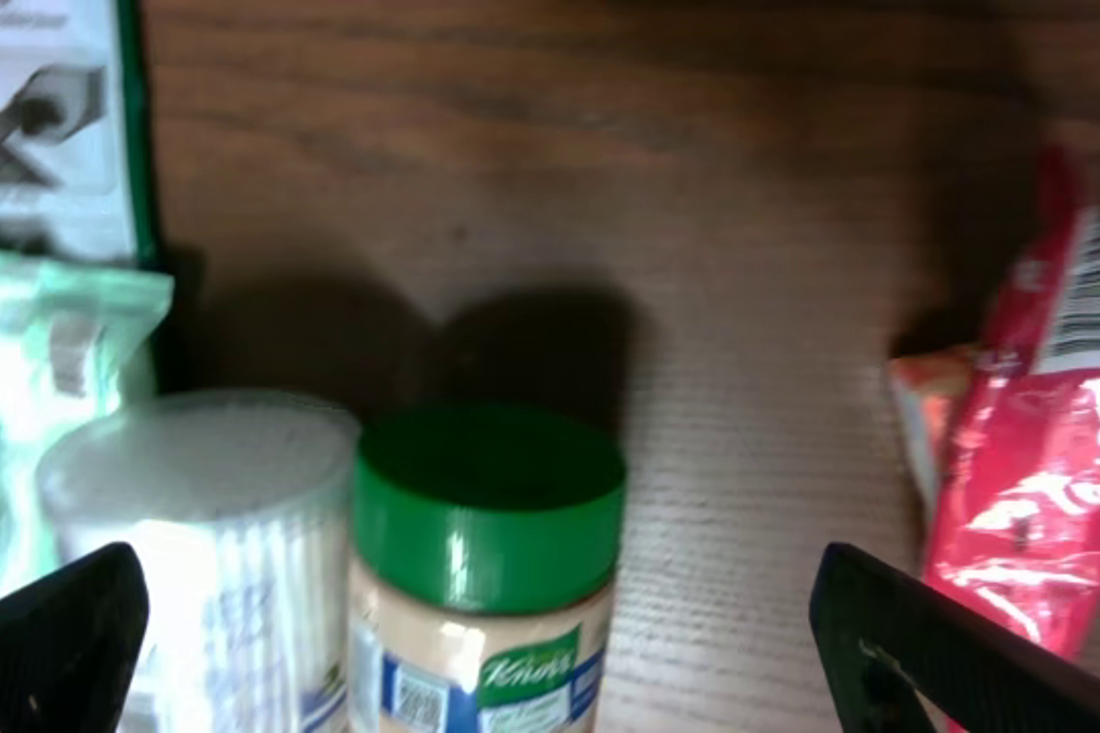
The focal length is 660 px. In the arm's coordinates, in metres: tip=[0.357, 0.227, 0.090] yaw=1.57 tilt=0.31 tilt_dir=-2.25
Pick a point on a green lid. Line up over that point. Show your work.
Green lid: pixel (491, 479)
Spot straight below the gripper: (527, 473)
Gap right in the image ≈ -0.008 m
Gap up in the image ≈ -0.002 m
Image right, in the arm's axes = (cos(yaw), sin(yaw)) = (cos(1.57), sin(1.57)) = (0.001, 1.000)
Image up, in the arm's axes = (-sin(yaw), cos(yaw)) = (-1.000, 0.001)
Move = gap right × image right + gap up × image up = -0.008 × (0.001, 1.000) + (-0.002) × (-1.000, 0.001) = (0.002, -0.008) m
Goal = tip + move = (0.357, 0.227) + (0.002, -0.008) = (0.359, 0.219) m
Distance to move = √(0.002² + (-0.008)²) = 0.008 m
Lined up before the move (within 0.02 m)? 0.008 < 0.02, so yes
